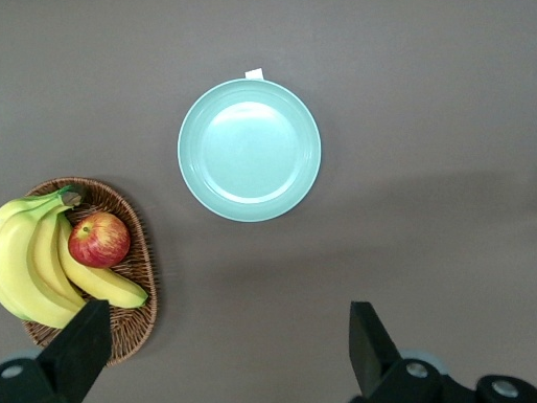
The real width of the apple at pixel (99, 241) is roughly 3.0 inches.
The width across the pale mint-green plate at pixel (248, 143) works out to 7.7 inches.
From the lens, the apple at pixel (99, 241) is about 20.9 inches away.
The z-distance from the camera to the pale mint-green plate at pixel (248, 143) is 22.7 inches.
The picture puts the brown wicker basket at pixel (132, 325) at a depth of 23.3 inches.
